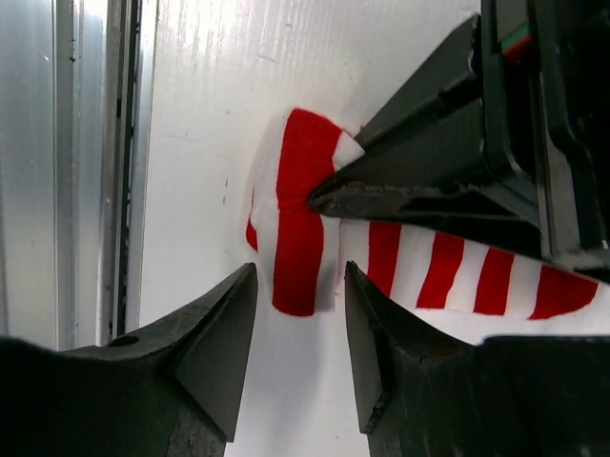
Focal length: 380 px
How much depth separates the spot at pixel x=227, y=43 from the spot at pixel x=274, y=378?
49 mm

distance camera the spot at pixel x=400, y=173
104 mm

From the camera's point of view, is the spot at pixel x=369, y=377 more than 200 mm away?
no

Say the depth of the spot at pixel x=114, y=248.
168 mm

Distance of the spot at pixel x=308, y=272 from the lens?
159 mm

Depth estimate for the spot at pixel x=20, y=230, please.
158 mm

